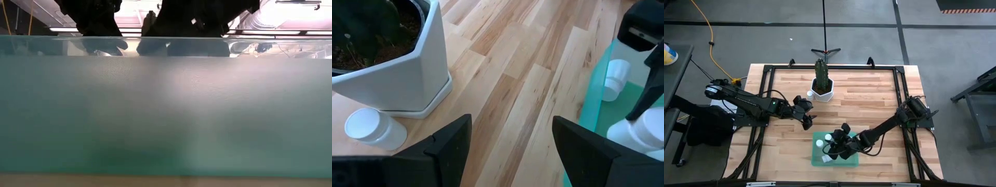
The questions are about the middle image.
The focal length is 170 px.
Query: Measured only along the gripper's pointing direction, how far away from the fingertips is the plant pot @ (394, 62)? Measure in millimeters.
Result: about 47 millimeters
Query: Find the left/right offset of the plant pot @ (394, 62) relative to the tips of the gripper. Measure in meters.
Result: left 0.100 meters
